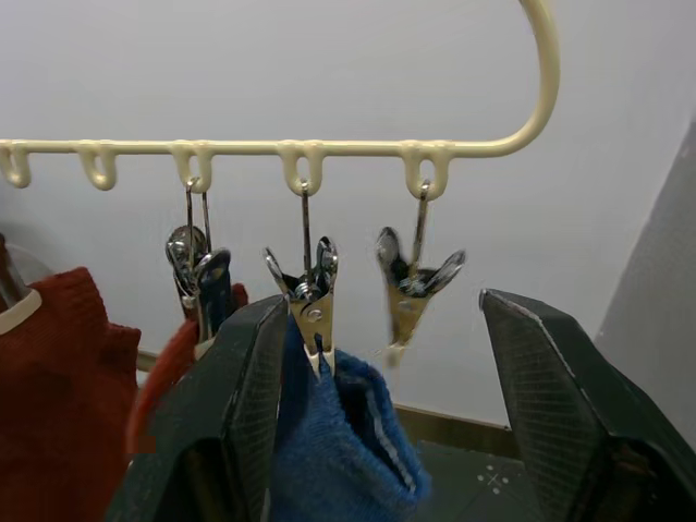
Given 60 millimeters, is the point at column 503, row 338 nearer the camera than that? Return a boolean.
False

the depth at the point at column 575, row 450, in millimetres? Digits only.
66

Say the depth of the point at column 585, row 480. Use millimetres. Digits only.
65

